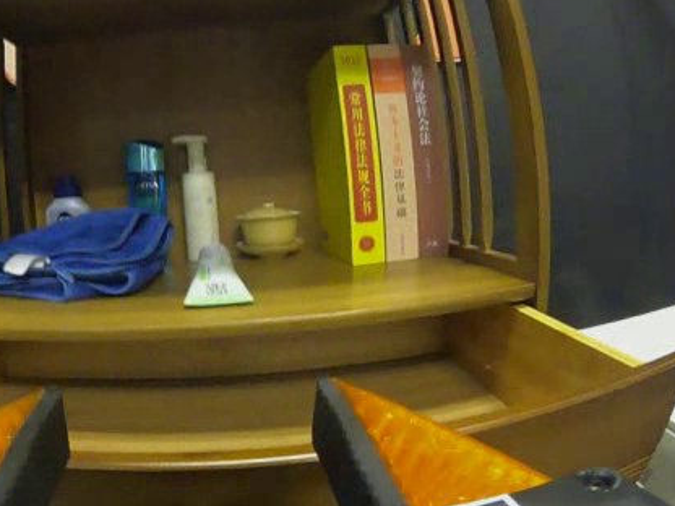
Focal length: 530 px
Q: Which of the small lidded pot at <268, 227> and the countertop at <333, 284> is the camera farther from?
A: the small lidded pot
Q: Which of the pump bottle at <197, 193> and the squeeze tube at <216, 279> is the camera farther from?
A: the pump bottle
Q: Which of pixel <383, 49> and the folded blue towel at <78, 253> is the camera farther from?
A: pixel <383, 49>
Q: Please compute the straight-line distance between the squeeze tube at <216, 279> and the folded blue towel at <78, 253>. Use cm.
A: approximately 13.8 cm
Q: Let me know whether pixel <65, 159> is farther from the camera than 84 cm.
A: no
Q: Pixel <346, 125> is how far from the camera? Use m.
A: approximately 0.579 m
